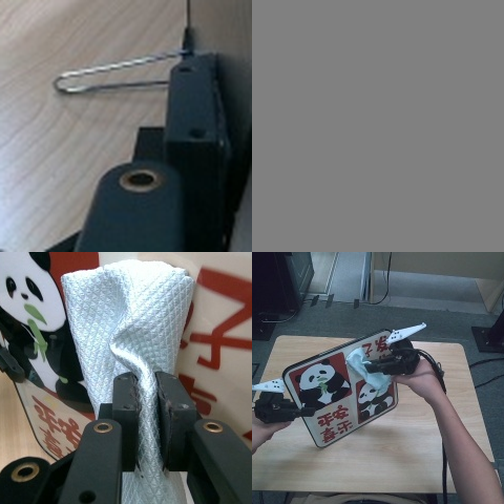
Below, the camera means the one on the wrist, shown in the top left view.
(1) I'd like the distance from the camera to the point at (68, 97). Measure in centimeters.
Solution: It's 27.9cm away.
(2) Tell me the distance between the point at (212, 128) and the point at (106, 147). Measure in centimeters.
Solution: Roughly 18.6cm.
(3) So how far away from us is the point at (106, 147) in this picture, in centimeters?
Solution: It's 26.9cm away.
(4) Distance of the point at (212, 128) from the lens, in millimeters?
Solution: 85mm.
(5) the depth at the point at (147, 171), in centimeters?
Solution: That's 7.8cm.
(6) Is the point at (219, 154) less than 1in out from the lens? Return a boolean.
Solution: false
